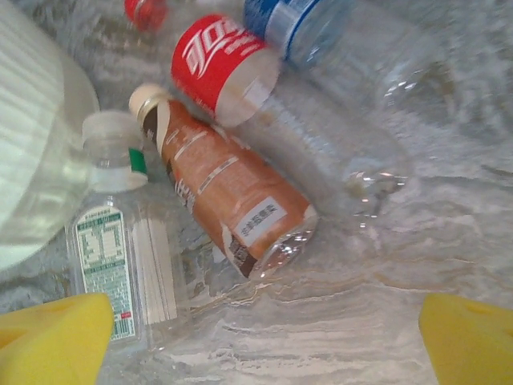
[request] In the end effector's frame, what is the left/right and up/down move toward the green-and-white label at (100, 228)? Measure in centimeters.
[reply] The in-plane displacement from the gripper axis to the green-and-white label at (100, 228) amounts to 9.7 centimeters left and 2.7 centimeters down.
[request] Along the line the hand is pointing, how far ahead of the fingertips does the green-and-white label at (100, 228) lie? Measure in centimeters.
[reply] Depth-wise, along the approach, the green-and-white label at (100, 228) lies in front of the fingers by 8.9 centimeters.
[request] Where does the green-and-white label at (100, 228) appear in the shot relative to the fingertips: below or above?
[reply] In the shot, the green-and-white label at (100, 228) is above the fingertips.
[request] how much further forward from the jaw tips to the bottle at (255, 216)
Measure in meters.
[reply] Looking down the gripper's axis, the fingertips are behind the bottle at (255, 216) by 0.076 meters.
